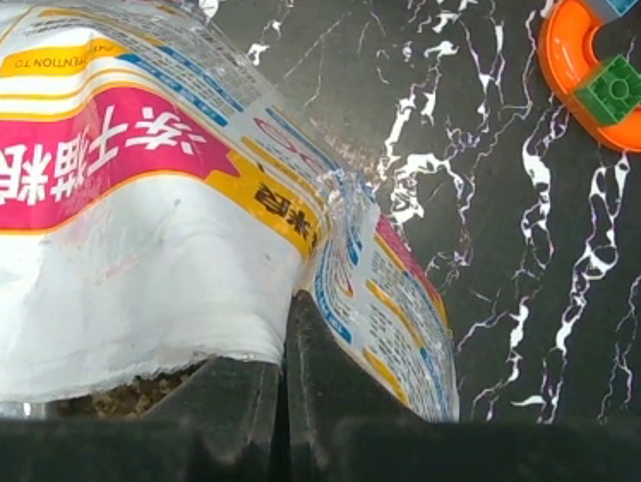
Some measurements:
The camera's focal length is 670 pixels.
1. I need to know: is the spot at pixel <446, 162> over 70 cm from the camera? Reply YES or NO.
NO
2. please estimate depth for the spot at pixel <503, 228>
Roughly is fine. Use a full sentence.
The camera sees the spot at pixel <503, 228> at a depth of 46 cm.
3. How much farther off is the spot at pixel <381, 90> than the spot at pixel <4, 191>? Roughly is fine. Use a full sentence.
From the viewpoint, the spot at pixel <381, 90> is farther than the spot at pixel <4, 191> by approximately 28 cm.
